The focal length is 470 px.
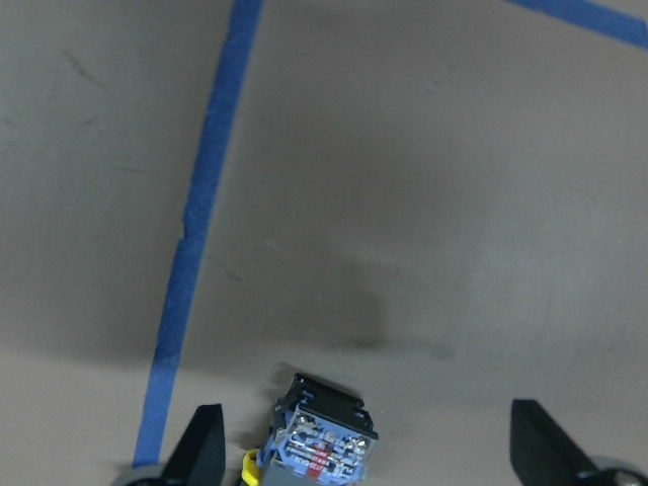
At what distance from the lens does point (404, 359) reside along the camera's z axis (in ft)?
0.648

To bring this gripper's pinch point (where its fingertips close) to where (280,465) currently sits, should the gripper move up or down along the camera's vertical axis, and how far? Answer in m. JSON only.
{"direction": "down", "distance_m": 0.027}

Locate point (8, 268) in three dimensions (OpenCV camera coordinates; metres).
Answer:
(-0.117, 0.009, 0.172)

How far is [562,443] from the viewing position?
117 mm

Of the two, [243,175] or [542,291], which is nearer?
[243,175]

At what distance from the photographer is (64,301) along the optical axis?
17.7 centimetres

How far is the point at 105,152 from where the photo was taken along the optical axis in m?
0.170

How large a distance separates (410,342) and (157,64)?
0.476 ft

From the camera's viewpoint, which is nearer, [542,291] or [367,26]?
[367,26]

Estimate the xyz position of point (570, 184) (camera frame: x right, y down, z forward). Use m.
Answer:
(0.100, -0.025, 0.193)

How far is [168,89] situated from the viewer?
0.555ft

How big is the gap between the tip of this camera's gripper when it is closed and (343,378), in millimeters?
36

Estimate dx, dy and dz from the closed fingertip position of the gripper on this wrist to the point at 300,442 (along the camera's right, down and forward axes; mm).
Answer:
(-22, 17, 17)

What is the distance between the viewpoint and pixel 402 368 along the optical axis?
198 millimetres

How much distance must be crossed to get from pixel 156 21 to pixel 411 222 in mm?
119

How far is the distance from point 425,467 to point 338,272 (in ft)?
0.320

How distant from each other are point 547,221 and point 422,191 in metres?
0.055

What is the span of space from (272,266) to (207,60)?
0.262ft

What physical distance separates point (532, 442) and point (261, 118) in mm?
138

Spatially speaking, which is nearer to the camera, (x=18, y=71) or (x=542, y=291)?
(x=18, y=71)

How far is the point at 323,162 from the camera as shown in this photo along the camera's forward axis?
180 millimetres

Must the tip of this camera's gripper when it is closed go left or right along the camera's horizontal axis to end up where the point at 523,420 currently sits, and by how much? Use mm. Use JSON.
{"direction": "right", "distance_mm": 44}

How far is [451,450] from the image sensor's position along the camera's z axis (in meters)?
0.208

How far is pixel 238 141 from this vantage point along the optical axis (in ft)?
0.574

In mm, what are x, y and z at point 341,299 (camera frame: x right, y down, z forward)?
(6, 22, 190)
